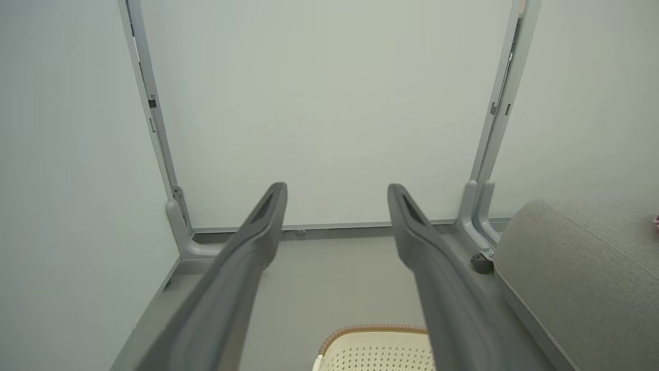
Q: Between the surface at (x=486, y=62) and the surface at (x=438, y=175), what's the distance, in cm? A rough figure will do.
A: The distance is about 35 cm.
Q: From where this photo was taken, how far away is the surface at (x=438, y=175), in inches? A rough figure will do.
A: The surface at (x=438, y=175) sits about 33 in away.
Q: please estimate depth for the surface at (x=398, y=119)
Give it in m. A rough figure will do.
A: Around 0.73 m.
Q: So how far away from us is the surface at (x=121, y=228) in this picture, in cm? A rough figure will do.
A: Maybe 47 cm.
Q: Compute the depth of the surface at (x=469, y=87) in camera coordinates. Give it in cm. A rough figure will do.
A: The camera is 72 cm from the surface at (x=469, y=87).
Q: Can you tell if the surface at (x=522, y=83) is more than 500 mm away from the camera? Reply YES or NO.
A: YES.
